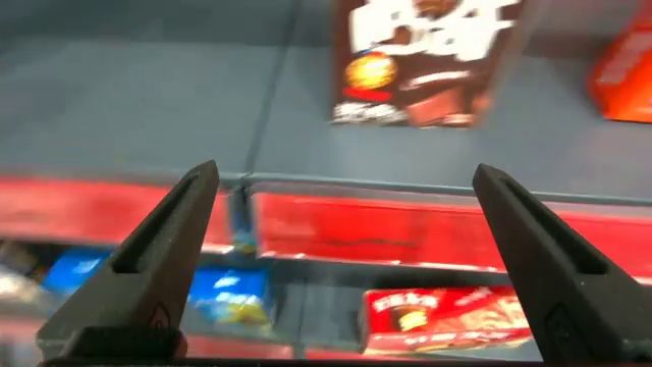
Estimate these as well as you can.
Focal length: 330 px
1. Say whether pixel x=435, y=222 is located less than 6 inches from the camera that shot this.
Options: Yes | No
No
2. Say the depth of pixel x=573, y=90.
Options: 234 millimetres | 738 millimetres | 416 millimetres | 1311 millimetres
234 millimetres
